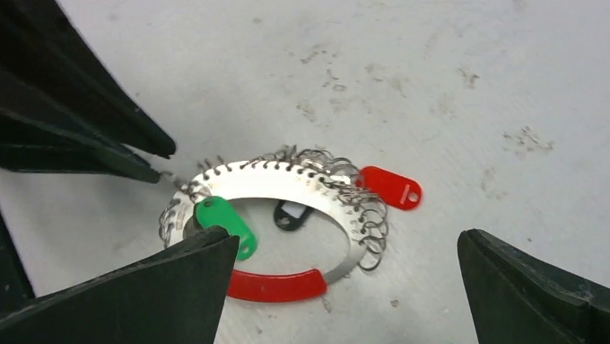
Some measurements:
Which side of the green key @ (214, 210), left or right in the camera view, faces away from the red key @ (399, 191)?
left
If the red key @ (399, 191) is tapped gently on its right side as the camera sees it, so it shifts a bit, are the green key @ (214, 210) and the red key @ (399, 191) closer together or further apart afterwards?
closer together
